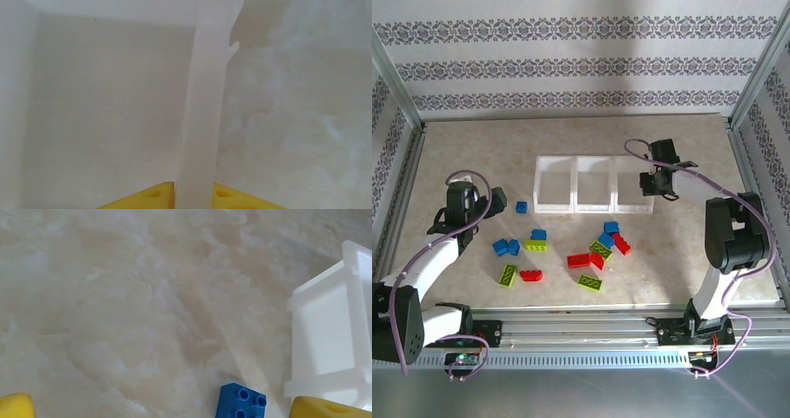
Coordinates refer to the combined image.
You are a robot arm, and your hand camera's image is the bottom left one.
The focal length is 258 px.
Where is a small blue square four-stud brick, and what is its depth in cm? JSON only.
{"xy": [241, 409], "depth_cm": 19.8}
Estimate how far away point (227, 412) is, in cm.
19.6
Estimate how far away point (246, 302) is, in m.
0.265
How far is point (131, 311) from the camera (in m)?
0.224
